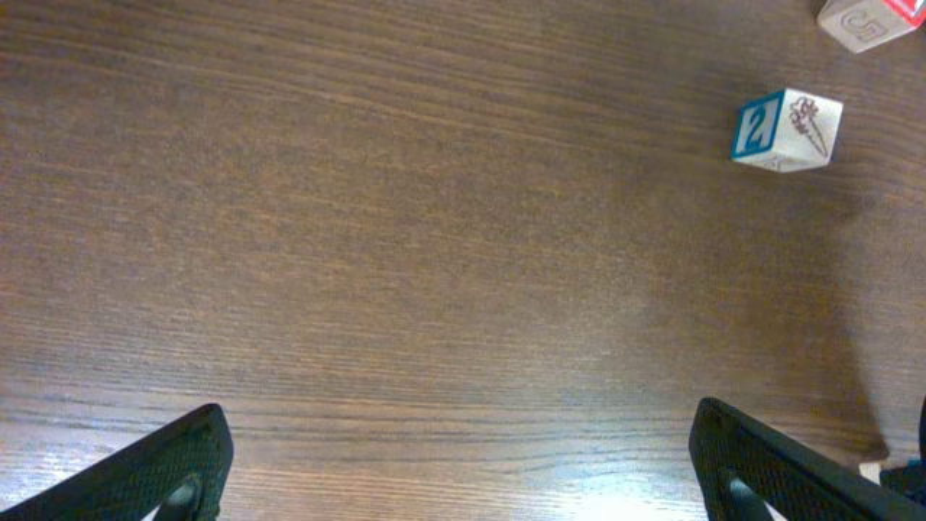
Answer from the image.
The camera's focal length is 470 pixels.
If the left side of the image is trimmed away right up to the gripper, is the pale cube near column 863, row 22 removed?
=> no
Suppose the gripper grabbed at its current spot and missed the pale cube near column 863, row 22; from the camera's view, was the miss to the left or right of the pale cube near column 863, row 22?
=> left
